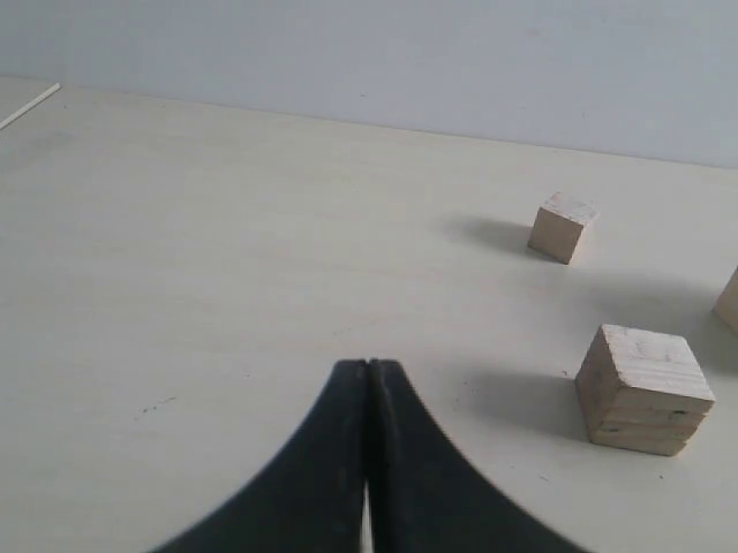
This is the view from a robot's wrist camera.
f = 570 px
If you were moving the small pale wooden cube located at [565, 218] instead, would you move it right or left, as the camera sees it, to put it dead centre?
left
Should someone push the small pale wooden cube located at [565, 218] rightward, as the camera sees it, to bring it within the gripper's reach?
no
